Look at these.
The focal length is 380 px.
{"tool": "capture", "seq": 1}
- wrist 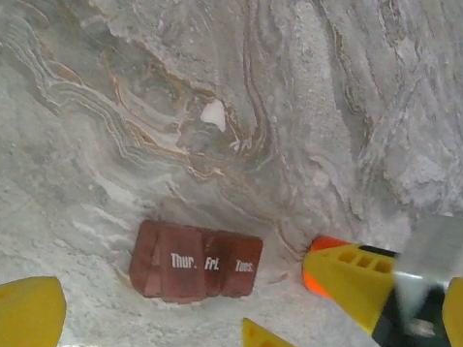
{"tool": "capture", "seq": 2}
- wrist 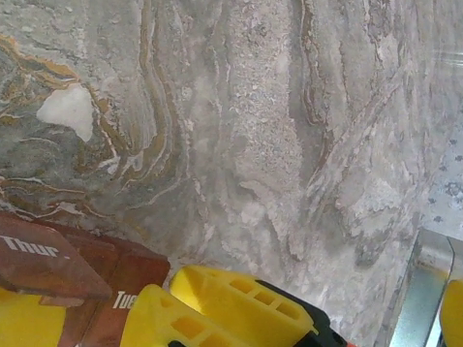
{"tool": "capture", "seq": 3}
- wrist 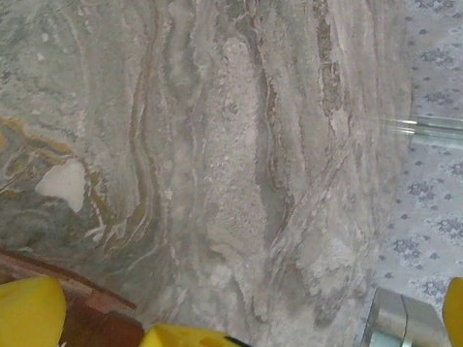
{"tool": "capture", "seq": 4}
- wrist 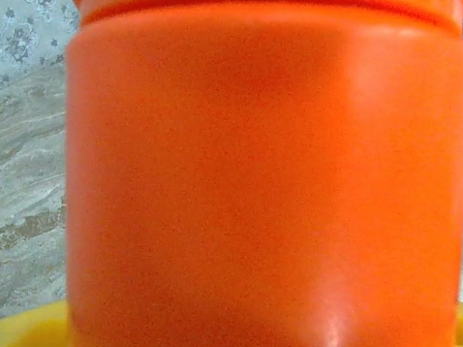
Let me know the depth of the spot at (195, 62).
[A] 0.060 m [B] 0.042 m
B
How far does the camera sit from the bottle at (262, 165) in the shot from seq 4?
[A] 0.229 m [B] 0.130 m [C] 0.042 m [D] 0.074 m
C
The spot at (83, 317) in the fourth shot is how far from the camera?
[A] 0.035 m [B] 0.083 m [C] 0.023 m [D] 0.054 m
D
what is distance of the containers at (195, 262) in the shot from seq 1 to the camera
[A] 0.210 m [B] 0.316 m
A
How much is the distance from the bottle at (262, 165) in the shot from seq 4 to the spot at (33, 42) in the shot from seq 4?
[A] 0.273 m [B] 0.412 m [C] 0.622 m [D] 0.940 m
C
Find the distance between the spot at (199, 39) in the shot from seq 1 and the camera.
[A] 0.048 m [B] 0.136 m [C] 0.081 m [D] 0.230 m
D
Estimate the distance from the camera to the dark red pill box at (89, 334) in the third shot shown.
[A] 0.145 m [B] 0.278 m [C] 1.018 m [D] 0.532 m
A
